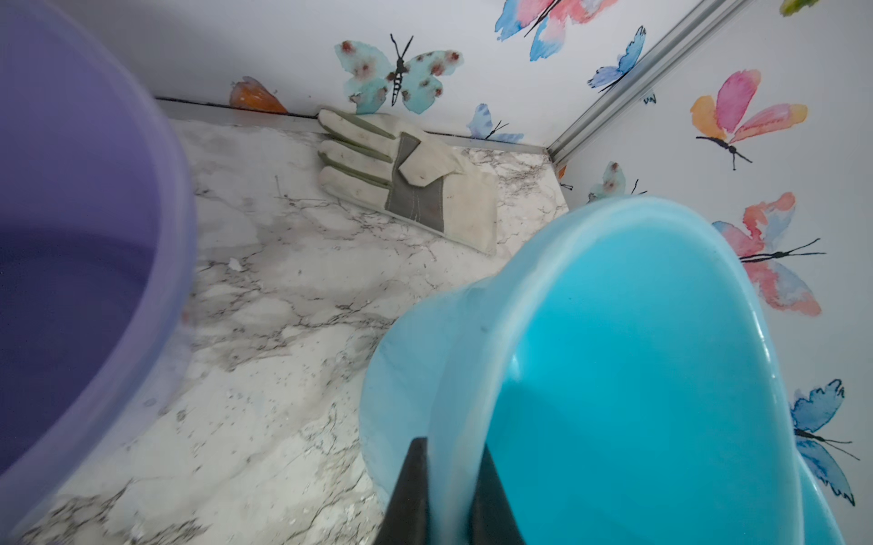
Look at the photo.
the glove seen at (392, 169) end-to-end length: 9.6 inches.
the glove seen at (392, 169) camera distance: 14.8 inches.
